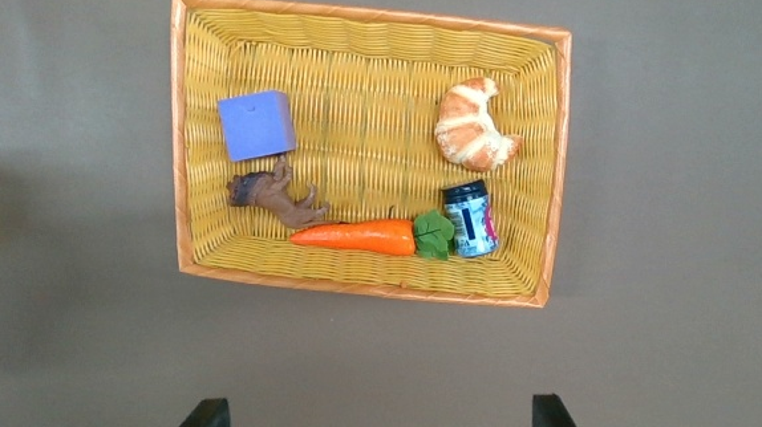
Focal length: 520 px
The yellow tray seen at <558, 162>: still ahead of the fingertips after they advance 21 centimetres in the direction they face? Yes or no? Yes
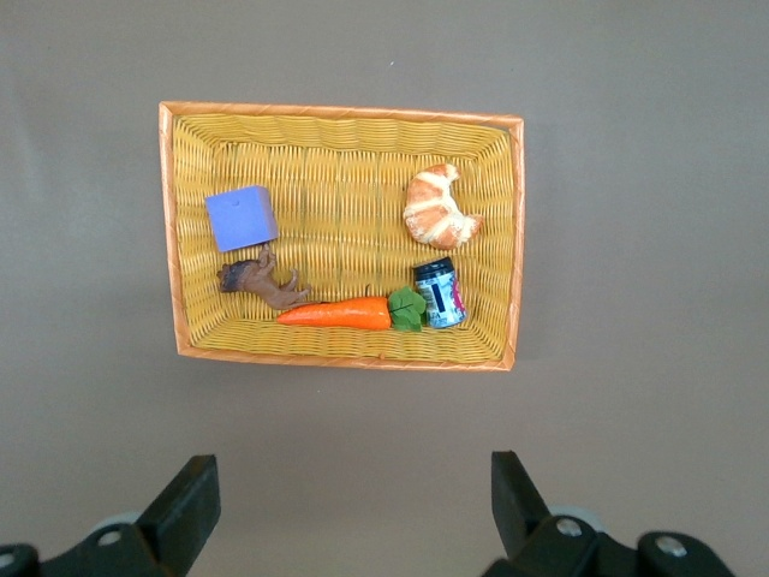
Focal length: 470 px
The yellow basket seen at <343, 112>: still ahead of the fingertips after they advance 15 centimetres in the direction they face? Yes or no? Yes
